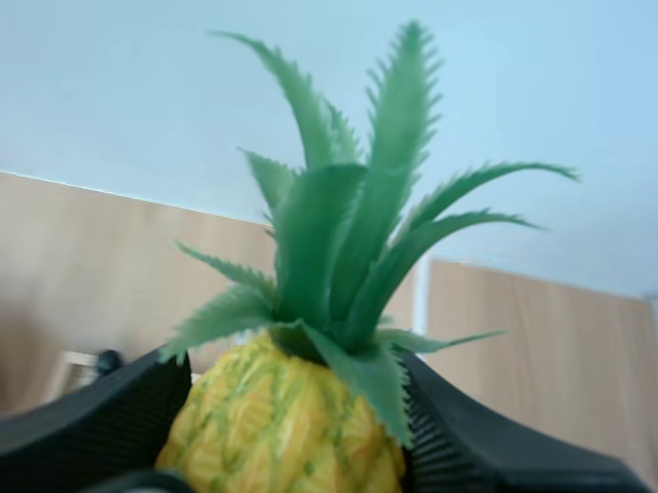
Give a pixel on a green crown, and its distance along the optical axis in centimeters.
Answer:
[350,236], 9.1 centimeters

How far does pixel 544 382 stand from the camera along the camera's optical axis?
384 millimetres

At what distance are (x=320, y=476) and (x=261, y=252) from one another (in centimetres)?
31.8

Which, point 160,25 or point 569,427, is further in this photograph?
point 569,427

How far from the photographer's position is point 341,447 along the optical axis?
0.262ft

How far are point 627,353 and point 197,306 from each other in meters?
0.433

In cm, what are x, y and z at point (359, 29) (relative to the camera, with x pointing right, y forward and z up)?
(1.2, 17.9, 10.0)

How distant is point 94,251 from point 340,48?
0.295 metres

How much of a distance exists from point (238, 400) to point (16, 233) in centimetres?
37.9

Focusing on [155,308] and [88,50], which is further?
[155,308]

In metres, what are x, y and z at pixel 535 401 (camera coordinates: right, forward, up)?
(0.193, 0.376, -0.144)

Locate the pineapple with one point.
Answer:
(284, 448)

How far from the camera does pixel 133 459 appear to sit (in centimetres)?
9.0

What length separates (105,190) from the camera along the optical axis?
0.381 m

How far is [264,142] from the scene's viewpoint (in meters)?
0.271

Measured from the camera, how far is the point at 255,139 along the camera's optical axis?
0.881ft

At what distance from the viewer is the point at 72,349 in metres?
0.329

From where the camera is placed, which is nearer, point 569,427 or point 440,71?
point 440,71

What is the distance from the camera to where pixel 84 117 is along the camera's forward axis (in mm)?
273
